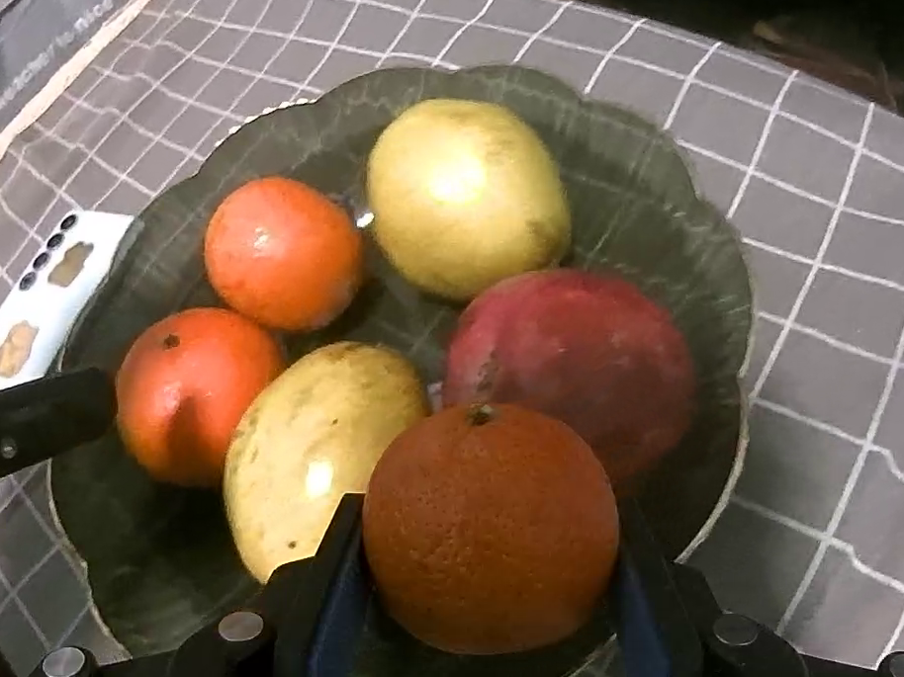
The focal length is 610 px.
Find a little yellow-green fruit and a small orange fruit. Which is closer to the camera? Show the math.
Little yellow-green fruit: at (465, 188), depth ≈ 18.7 cm
Small orange fruit: at (488, 509), depth ≈ 8.9 cm
Compare the depths: 8.9 < 18.7
Closer: small orange fruit
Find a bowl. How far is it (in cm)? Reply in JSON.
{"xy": [157, 550], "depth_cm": 19.5}
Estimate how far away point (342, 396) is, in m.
0.158
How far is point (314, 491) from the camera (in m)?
0.146
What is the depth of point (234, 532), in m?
0.154
